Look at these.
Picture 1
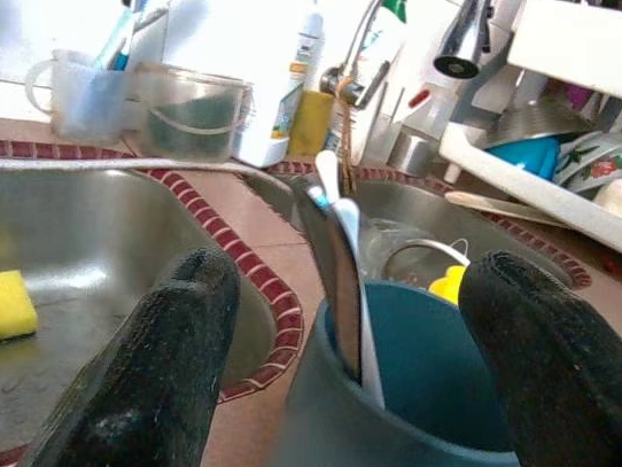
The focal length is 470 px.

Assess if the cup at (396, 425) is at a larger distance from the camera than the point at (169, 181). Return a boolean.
False

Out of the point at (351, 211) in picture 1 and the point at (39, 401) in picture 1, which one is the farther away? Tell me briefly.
It would be the point at (39, 401) in picture 1.

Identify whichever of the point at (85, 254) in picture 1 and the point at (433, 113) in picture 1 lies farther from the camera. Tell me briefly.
The point at (433, 113) in picture 1 is deeper.

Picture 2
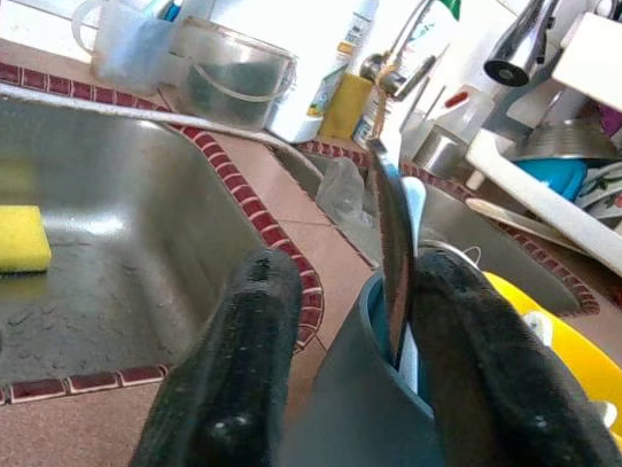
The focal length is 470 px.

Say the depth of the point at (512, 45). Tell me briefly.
47.8cm.

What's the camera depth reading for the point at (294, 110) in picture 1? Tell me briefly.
58.9cm from the camera.

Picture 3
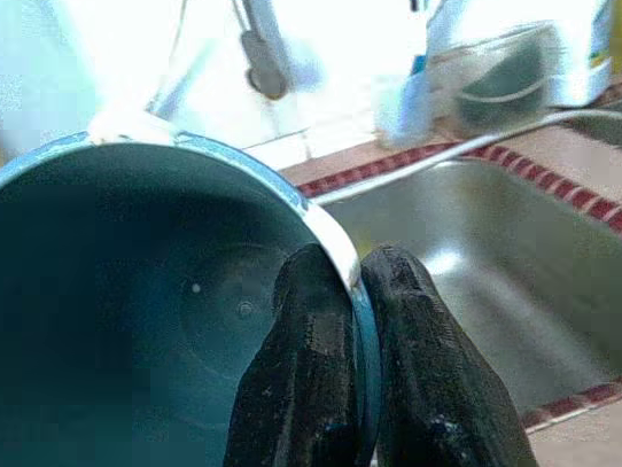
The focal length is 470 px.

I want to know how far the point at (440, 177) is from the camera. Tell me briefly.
The depth is 49.9cm.

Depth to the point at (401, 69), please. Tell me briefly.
Maybe 49.1cm.

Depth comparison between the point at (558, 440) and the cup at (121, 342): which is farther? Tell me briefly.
The point at (558, 440) is the farther one.

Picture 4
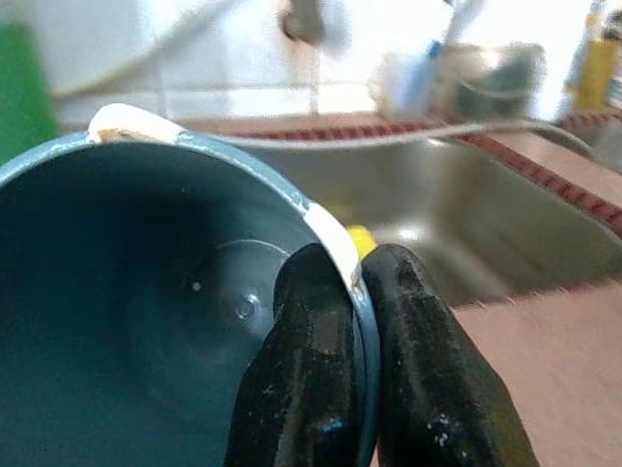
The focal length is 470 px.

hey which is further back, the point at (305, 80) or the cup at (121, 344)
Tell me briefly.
Looks like the point at (305, 80).

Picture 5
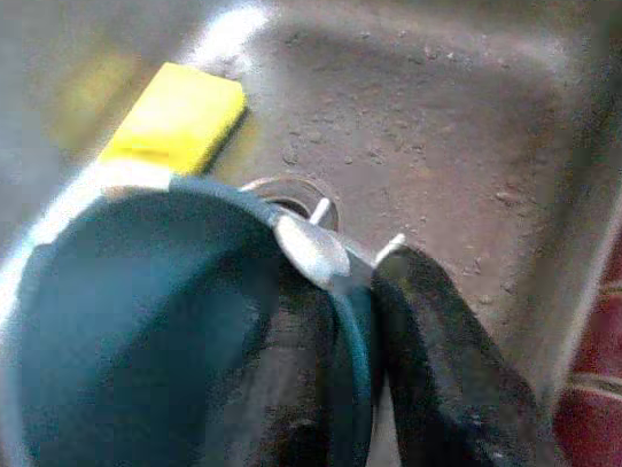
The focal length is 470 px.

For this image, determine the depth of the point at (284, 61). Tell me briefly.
Roughly 36.8cm from the viewpoint.

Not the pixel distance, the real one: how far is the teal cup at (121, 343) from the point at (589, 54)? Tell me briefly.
That's roughly 31.2cm.

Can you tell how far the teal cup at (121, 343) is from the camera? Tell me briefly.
Maybe 12.3cm.

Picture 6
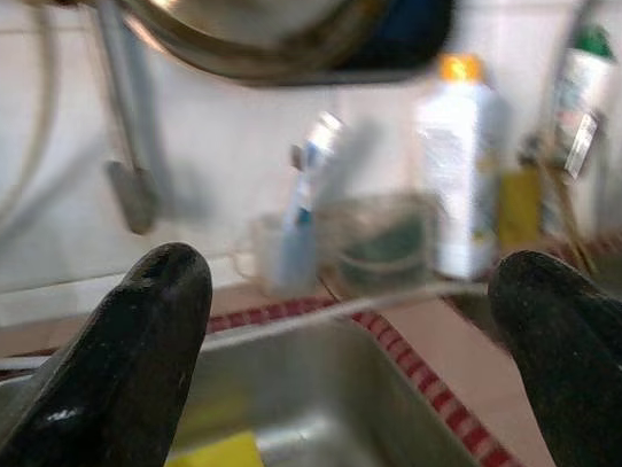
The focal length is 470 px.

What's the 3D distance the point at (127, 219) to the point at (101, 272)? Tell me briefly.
That's roughly 11.0cm.

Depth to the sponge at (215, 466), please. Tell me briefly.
The sponge at (215, 466) sits about 44.8cm away.

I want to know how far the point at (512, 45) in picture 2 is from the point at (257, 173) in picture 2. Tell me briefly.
I get 29.7cm.

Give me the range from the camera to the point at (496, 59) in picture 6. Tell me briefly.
Its depth is about 54.1cm.

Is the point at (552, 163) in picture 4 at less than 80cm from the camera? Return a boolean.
True

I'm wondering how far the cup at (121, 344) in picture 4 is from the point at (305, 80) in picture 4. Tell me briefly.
Close to 51.3cm.

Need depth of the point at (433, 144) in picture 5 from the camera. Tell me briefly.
29.9cm, roughly.

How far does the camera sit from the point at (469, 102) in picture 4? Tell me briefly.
55.1cm or so.

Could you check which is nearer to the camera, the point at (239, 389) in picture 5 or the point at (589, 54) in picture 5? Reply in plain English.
The point at (239, 389) in picture 5, by the look of it.

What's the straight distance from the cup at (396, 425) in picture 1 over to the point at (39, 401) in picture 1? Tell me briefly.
Somewhere around 37.3cm.

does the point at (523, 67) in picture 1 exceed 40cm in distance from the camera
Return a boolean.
True

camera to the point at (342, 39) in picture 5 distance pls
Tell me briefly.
The camera is 35.9cm from the point at (342, 39) in picture 5.

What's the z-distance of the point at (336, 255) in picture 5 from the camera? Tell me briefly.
8.5cm from the camera.

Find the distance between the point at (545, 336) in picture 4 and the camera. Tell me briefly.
Roughly 24.6cm from the viewpoint.

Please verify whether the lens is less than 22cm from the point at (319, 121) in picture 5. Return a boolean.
False

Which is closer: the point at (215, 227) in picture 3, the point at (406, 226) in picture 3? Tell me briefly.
The point at (215, 227) in picture 3, I think.

